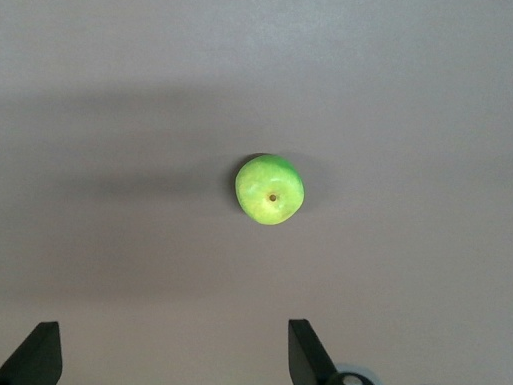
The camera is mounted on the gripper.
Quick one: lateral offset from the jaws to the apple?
Should be 95 mm to the right.
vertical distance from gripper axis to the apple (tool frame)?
Just 23 mm up.
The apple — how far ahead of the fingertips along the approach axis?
Around 283 mm to go.
